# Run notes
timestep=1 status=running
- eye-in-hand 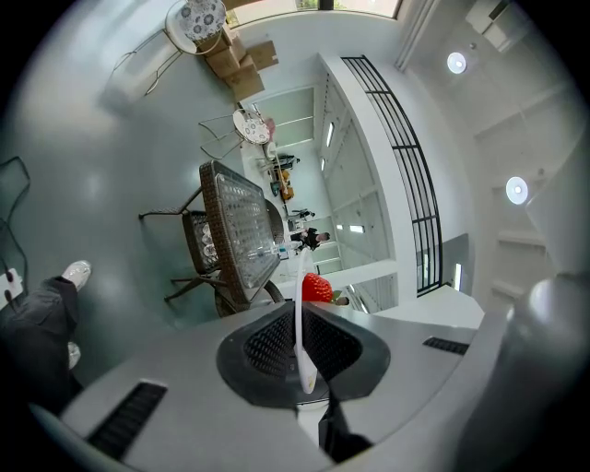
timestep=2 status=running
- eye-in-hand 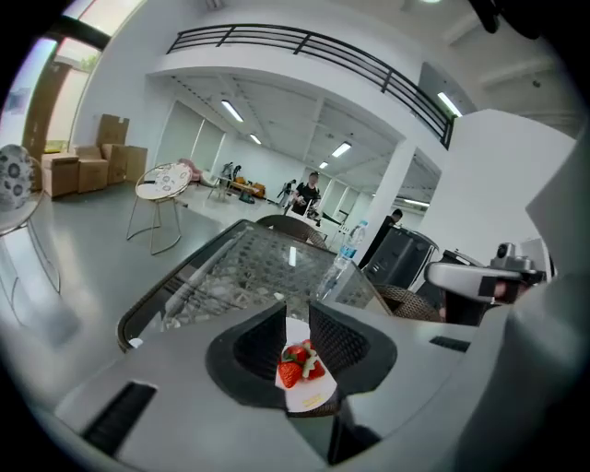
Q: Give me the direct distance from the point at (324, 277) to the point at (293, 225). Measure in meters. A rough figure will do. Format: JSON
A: {"result_m": 0.6}
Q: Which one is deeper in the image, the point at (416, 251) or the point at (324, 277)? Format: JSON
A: {"result": "point at (416, 251)"}
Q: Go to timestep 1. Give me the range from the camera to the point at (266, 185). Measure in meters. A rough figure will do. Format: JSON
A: {"result_m": 4.7}
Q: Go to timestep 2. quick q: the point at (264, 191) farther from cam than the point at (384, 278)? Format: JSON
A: {"result": true}
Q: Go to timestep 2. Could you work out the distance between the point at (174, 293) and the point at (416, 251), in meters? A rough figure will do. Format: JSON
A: {"result_m": 1.8}
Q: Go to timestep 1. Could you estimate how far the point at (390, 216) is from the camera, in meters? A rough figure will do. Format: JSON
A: {"result_m": 2.1}
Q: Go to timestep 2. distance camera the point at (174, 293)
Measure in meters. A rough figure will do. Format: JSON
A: {"result_m": 0.2}
